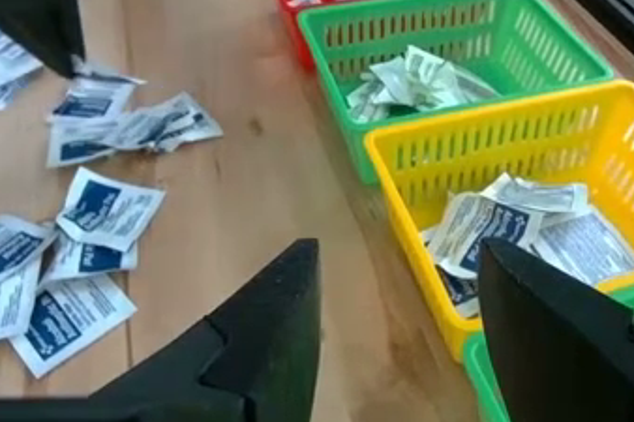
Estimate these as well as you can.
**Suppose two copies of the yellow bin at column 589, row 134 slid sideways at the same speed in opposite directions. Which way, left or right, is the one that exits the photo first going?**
right

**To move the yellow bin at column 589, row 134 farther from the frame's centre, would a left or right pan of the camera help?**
left

